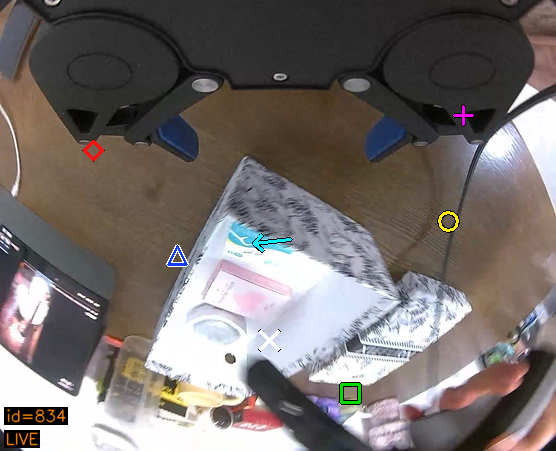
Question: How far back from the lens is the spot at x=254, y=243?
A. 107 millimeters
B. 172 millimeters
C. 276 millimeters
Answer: C. 276 millimeters

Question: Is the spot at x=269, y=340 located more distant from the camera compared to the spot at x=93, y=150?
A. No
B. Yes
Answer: B. Yes

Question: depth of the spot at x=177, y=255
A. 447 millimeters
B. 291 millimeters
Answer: B. 291 millimeters

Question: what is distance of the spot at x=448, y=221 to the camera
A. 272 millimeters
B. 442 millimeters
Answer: A. 272 millimeters

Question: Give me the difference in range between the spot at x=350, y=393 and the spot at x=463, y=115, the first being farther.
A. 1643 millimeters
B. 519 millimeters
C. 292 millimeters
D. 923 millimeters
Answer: B. 519 millimeters

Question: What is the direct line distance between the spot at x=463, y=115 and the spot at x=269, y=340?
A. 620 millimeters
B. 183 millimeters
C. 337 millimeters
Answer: C. 337 millimeters

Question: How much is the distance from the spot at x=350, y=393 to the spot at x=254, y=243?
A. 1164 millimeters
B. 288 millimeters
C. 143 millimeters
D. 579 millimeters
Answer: D. 579 millimeters

